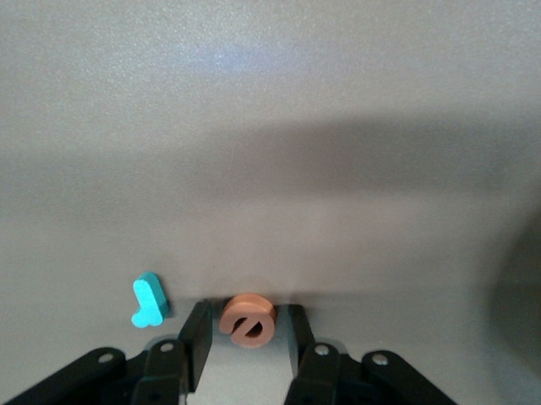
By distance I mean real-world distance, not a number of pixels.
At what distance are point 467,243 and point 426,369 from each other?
6.8cm

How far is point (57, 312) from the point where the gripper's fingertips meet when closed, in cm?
10.2

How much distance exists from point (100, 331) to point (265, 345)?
0.087 metres

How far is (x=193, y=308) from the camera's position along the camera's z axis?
15.0cm

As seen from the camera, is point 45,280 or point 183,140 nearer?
point 183,140

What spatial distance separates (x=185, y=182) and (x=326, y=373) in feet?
0.300

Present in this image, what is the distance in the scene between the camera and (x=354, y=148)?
13.0 cm

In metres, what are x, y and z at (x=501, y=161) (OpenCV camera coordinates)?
(0.089, -0.016, 0.125)

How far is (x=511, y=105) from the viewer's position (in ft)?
0.390

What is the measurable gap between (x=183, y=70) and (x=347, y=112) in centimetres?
6.6

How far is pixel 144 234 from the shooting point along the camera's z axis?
0.150 meters

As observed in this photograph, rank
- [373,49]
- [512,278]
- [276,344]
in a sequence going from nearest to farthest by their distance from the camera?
[373,49] < [512,278] < [276,344]

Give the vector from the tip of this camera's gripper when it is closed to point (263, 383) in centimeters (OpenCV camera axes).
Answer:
(0.6, 3.4, 0.6)

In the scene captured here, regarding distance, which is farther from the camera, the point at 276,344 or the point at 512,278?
the point at 276,344

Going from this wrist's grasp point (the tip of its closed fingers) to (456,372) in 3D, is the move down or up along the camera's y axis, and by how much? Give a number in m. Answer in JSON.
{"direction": "down", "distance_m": 0.021}

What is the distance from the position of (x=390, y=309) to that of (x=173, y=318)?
0.105 m

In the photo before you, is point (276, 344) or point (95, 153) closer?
point (95, 153)

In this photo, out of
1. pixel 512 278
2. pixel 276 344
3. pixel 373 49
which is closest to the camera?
pixel 373 49

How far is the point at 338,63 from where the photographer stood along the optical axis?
0.121 m

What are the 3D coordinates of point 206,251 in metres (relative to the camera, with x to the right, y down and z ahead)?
(-0.030, 0.022, 0.150)

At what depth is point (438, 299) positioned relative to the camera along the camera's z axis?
14.5 cm

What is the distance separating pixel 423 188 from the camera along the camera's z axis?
132 mm

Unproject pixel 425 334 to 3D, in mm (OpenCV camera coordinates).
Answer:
(71, 61, 151)

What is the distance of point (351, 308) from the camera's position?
151 mm

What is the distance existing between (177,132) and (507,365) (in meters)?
0.182

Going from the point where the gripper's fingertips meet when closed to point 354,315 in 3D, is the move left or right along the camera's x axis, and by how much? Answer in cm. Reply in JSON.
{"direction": "right", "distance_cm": 4.9}

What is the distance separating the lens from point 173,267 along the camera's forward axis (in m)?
0.154
